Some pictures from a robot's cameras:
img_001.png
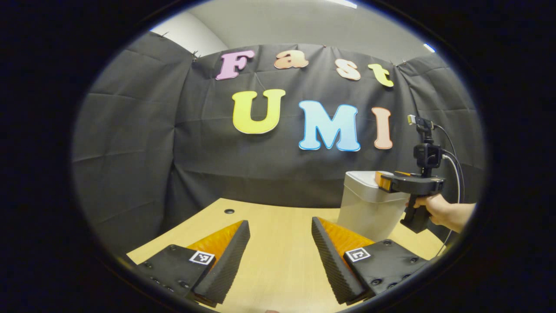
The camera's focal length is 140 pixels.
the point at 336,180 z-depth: 29.4 inches
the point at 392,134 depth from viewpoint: 25.8 inches
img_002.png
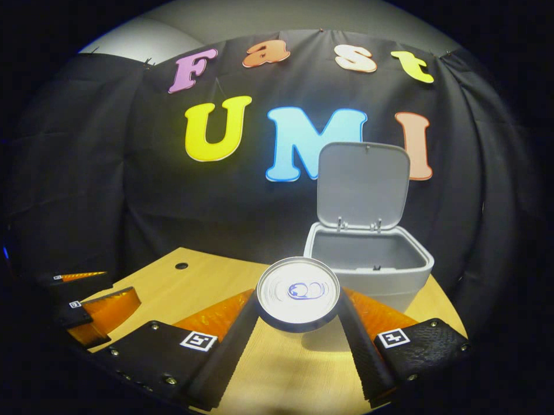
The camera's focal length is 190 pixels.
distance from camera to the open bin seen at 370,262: 15.7 inches
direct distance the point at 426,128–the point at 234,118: 29.1 inches
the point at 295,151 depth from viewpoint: 23.5 inches
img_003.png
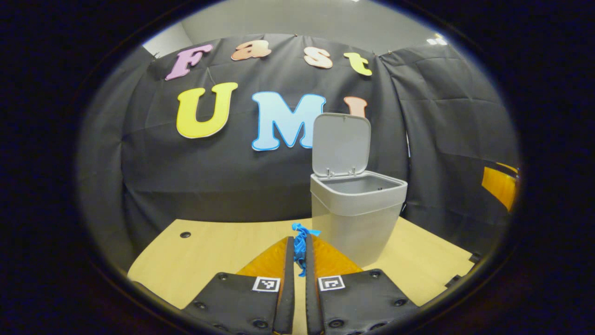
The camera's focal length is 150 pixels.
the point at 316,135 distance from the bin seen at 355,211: 10.1 inches
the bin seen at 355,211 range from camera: 10.5 inches
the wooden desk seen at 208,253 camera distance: 15.4 inches
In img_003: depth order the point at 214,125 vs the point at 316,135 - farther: the point at 214,125
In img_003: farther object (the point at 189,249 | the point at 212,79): the point at 212,79
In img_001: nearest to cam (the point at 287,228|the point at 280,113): the point at 287,228
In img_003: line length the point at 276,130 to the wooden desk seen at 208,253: 24.9 inches
